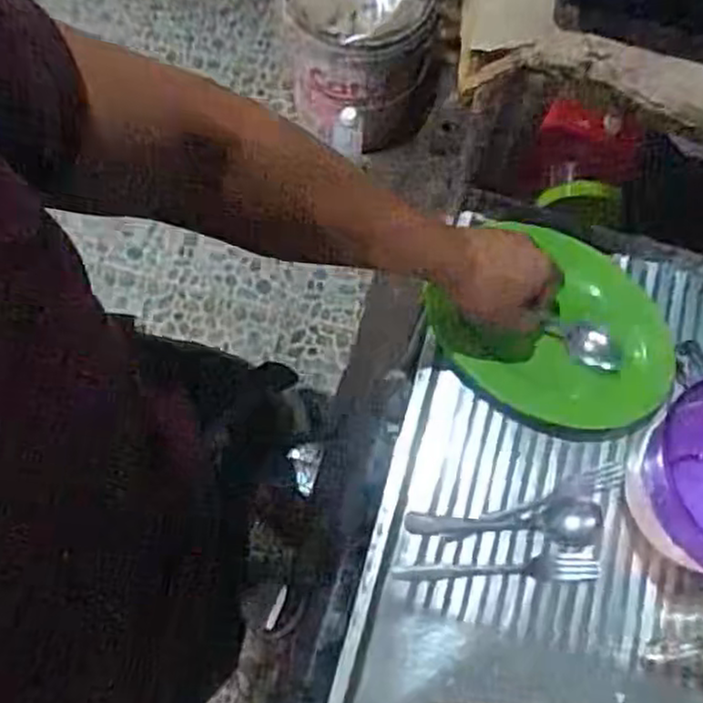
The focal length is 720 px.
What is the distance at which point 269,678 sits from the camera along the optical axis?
1248mm

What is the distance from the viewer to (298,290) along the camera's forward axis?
1542 mm

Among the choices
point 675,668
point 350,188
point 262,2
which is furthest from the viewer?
point 262,2

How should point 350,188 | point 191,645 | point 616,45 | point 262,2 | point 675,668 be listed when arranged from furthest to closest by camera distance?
point 262,2
point 191,645
point 675,668
point 616,45
point 350,188

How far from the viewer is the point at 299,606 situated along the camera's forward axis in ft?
4.343

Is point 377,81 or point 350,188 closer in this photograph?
point 350,188

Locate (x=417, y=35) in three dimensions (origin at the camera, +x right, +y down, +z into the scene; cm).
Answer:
(12.2, -58.4, 132.8)

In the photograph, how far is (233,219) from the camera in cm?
48.3

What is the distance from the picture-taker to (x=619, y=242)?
720 millimetres

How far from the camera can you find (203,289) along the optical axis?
1548mm

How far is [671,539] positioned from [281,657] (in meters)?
0.856

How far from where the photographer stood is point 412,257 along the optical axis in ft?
1.724

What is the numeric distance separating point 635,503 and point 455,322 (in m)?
0.226

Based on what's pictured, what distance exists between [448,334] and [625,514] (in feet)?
0.742

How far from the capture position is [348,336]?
1.521 meters

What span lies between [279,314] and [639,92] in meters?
1.062

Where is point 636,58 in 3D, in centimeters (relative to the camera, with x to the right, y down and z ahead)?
(22.1, -22.7, 55.7)

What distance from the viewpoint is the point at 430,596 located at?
618mm

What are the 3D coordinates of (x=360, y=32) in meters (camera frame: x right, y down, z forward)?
(0.017, -0.644, 1.448)

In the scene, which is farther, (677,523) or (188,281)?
(188,281)

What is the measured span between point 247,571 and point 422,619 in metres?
0.826

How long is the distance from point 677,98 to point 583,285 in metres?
0.195

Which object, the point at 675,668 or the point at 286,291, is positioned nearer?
the point at 675,668
